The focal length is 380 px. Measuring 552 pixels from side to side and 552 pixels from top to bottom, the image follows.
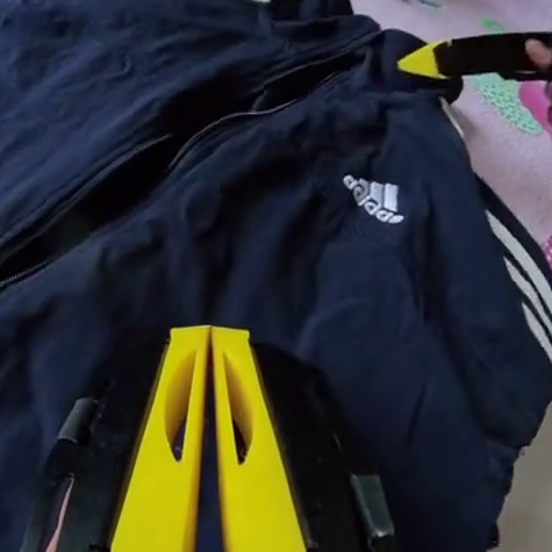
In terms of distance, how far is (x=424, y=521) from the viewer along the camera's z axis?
0.16 metres

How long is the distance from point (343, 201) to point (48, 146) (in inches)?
7.71

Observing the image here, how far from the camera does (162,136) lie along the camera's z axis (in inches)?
9.04

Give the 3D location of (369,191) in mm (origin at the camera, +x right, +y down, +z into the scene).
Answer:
(61, -56, 248)

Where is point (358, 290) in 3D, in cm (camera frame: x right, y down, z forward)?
(4.7, 0.7, 21.8)

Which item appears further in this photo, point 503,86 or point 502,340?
point 503,86

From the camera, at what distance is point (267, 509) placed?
0.06 m

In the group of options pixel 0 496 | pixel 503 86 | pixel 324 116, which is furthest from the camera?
pixel 503 86

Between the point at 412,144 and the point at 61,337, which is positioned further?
the point at 412,144

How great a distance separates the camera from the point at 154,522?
0.06 meters

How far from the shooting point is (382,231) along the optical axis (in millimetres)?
236

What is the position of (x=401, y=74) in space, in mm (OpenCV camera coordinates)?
(107, -170, 295)

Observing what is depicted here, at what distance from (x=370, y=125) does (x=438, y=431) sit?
0.20 meters

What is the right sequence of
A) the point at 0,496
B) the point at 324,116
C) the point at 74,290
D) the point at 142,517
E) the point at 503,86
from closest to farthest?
the point at 142,517, the point at 0,496, the point at 74,290, the point at 324,116, the point at 503,86

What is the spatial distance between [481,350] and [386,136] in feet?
0.51

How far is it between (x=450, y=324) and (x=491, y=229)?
75mm

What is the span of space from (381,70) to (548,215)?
0.21 m

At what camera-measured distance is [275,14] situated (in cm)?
31.8

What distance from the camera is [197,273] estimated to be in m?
0.20

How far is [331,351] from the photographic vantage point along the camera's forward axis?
0.20 meters

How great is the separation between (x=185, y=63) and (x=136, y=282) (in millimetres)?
191

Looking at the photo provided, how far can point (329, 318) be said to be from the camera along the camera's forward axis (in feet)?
0.68
